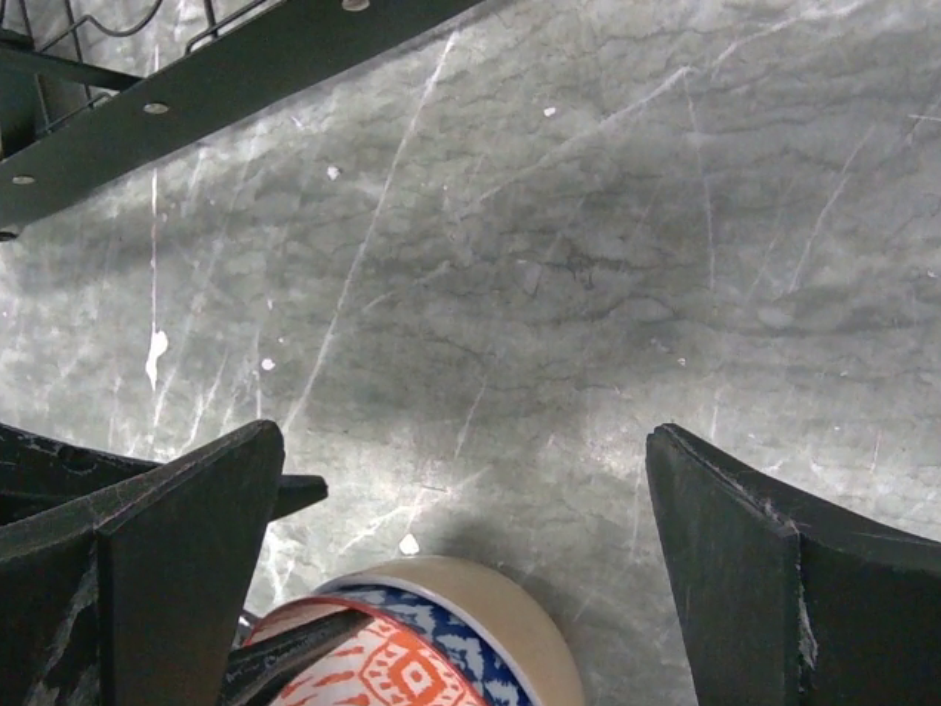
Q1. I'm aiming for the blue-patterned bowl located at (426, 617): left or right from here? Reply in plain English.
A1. The blue-patterned bowl located at (426, 617) lies to the gripper's left.

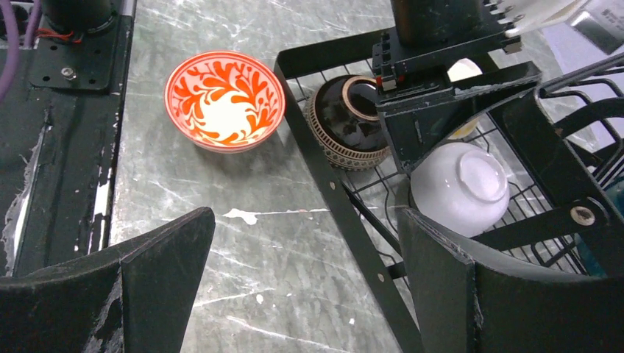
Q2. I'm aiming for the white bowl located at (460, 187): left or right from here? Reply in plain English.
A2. The white bowl located at (460, 187) lies to the gripper's right.

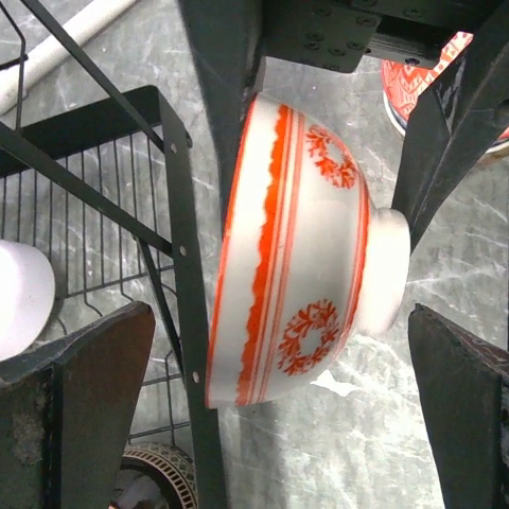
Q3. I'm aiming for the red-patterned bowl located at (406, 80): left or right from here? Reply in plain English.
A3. The red-patterned bowl located at (406, 80) lies to the gripper's right.

